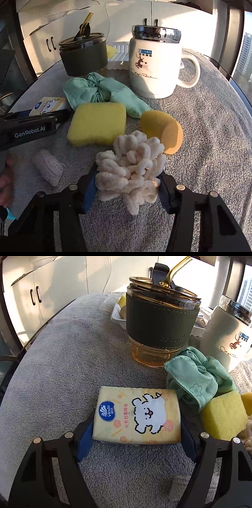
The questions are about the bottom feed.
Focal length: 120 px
how far between the white tray located at (118, 314) and the yellow tissue pack located at (137, 415)
[1] 62in
[2] 32in
[3] 8in
[4] 16in
Answer: [3]
how far away is pixel (91, 346) from the camera in this shot
[1] 17in
[2] 8in
Answer: [2]
What distance separates the grey towel located at (60, 364) from the camera?
[1] 4in
[2] 7in
[3] 12in
Answer: [2]
From the viewpoint of this shot, is the yellow tissue pack located at (137, 415) under 7in away?
[1] No
[2] Yes
Answer: [2]
Could you check if the white tray located at (118, 314) is closer to the camera than 5in?
[1] No
[2] Yes
Answer: [1]
Range to pixel (89, 378)?
[1] 9in
[2] 6in
Answer: [2]
what depth is pixel (165, 479) at
[1] 2in
[2] 3in
Answer: [2]
What's the camera's distance to pixel (130, 473)? Roughly is fine.
Answer: 3in.
